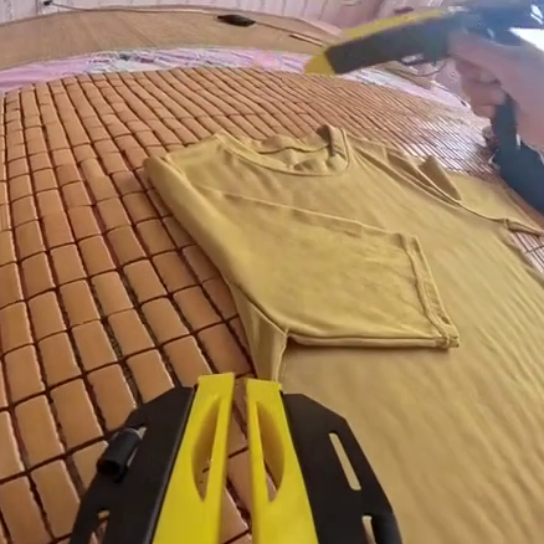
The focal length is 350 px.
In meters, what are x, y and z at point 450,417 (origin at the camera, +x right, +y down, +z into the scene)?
(0.134, 0.099, 0.224)

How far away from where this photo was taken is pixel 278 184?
36.9 cm

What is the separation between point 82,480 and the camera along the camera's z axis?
0.445 ft

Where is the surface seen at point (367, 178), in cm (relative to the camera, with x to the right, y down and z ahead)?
(12.0, -12.3, 44.5)

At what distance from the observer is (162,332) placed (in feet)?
0.687

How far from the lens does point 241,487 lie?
0.160 metres

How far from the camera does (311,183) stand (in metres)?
0.388

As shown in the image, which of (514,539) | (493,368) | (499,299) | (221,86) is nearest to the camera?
(514,539)

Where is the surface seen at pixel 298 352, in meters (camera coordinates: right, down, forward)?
(0.018, 0.052, 0.225)

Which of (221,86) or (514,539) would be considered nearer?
(514,539)

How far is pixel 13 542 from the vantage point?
103mm

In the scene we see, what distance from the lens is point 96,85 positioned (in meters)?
0.490

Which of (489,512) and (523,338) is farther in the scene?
(523,338)

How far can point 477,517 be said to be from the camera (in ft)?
0.570

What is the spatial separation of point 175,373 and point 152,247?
0.110 m

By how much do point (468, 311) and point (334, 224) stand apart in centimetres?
15.5

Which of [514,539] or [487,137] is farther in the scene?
[487,137]

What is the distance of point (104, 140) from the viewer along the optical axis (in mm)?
358

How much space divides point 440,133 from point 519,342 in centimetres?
59.1

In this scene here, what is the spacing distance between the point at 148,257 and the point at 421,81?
1282 mm

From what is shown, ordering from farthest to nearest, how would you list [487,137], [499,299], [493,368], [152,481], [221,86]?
1. [487,137]
2. [221,86]
3. [499,299]
4. [493,368]
5. [152,481]

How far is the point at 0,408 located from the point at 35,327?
58 mm

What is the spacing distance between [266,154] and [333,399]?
0.302m
